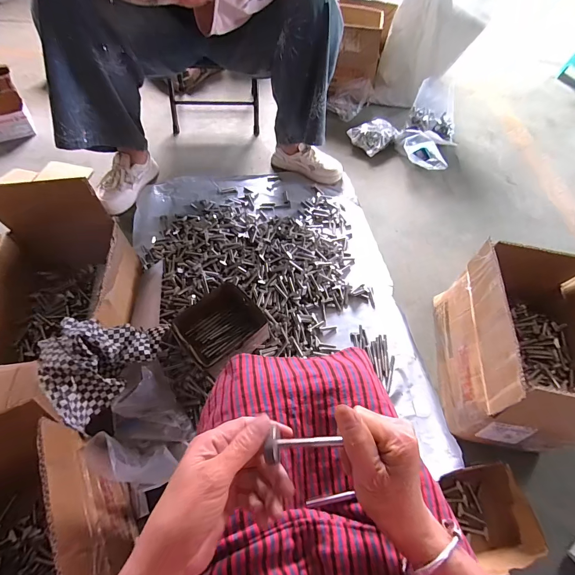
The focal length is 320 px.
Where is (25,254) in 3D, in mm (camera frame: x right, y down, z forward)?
(-627, -78, 776)

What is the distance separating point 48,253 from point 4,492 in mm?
506

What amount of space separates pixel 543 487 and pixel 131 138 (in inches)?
53.01

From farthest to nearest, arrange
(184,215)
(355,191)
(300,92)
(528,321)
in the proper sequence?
(355,191) > (184,215) > (300,92) > (528,321)

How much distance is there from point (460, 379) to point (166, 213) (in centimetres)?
92.1

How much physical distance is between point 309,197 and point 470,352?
0.677m

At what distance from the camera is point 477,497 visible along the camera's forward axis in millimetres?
637

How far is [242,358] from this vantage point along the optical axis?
0.412m

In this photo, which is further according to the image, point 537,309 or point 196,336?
point 537,309

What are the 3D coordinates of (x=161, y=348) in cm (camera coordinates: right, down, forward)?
(-28.4, 13.7, 73.2)

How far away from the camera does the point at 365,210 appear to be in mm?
1081

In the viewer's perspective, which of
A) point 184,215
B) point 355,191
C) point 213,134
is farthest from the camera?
point 213,134

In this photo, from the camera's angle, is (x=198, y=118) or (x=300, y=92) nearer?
(x=300, y=92)

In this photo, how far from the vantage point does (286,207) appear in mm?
1062

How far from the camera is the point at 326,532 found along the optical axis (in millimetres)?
312

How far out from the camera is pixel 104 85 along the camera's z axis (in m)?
0.760

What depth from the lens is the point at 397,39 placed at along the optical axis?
1.333 metres

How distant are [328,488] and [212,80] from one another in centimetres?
169.6

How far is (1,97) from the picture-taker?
123.9 cm

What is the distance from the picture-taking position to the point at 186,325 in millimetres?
676

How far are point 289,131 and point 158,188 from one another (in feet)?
1.548

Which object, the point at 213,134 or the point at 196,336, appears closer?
the point at 196,336

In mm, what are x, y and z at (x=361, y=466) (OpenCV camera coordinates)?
(56, 136, 247)
